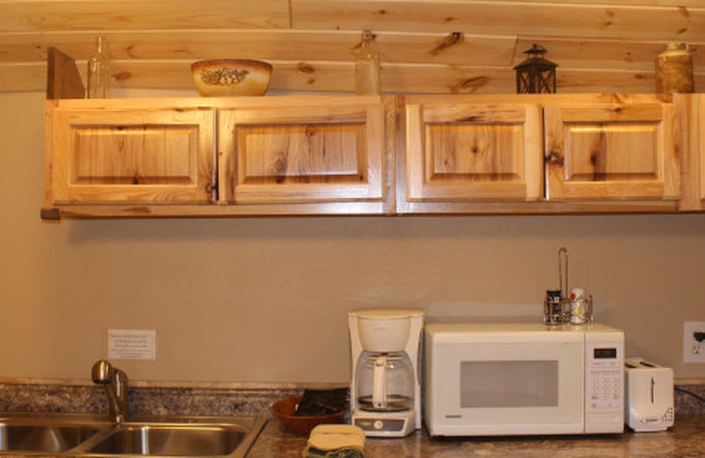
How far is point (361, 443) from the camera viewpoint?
5.84 feet

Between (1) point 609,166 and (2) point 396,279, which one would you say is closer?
(1) point 609,166

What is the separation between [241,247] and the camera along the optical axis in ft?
7.69

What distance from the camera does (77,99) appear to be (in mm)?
2022

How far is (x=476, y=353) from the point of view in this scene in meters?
1.91

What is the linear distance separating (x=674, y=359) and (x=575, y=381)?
61 cm

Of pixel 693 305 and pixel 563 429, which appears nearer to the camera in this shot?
pixel 563 429

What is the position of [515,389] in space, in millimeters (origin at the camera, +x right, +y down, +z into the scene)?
(460, 451, 1915)

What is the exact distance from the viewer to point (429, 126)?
1.93 metres

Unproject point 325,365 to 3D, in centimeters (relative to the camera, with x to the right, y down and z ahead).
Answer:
(-9, 46, 233)

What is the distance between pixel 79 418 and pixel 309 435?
2.69 feet

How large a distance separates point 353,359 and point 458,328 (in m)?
0.32

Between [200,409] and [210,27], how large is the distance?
4.12ft

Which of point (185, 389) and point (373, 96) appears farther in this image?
point (185, 389)

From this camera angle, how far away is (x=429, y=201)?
1.96 metres

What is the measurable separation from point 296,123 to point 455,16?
58 cm

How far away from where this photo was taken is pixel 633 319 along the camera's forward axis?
2.29 m

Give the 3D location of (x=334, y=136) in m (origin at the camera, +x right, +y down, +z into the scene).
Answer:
(-0.05, -0.27, 1.95)

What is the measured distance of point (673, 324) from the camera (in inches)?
90.1

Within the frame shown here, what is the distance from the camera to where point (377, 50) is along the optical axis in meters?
2.09

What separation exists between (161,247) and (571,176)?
137cm
